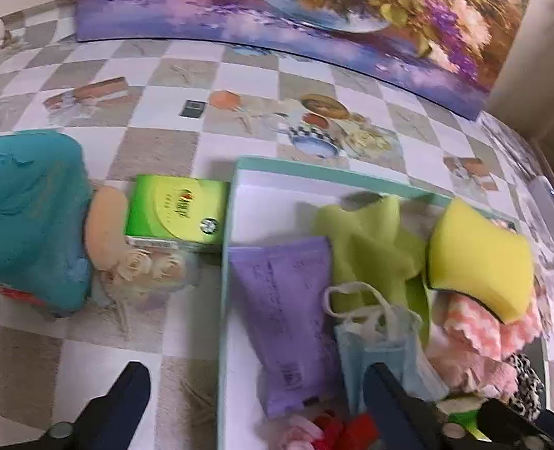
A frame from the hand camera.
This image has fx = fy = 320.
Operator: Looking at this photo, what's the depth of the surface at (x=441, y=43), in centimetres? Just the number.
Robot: 34.4
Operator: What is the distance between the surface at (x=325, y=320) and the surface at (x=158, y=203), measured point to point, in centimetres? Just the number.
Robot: 12.6
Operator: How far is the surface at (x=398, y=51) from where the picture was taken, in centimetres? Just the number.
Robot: 36.1
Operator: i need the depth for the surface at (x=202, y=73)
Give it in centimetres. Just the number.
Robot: 30.9
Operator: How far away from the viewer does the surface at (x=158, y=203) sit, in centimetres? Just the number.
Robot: 19.3
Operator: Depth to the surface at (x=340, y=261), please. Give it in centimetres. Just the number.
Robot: 18.9
